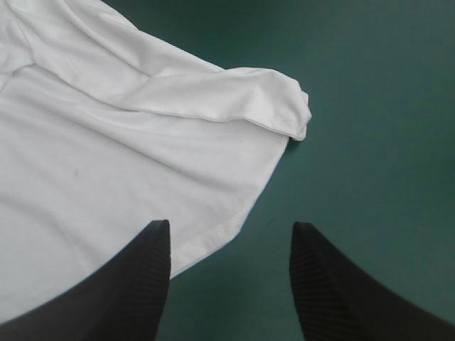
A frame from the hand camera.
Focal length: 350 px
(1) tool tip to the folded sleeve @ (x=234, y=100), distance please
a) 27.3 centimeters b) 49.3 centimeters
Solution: a
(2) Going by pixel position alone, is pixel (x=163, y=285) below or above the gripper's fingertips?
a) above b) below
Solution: b
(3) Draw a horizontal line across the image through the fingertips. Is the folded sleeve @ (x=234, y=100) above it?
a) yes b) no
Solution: a
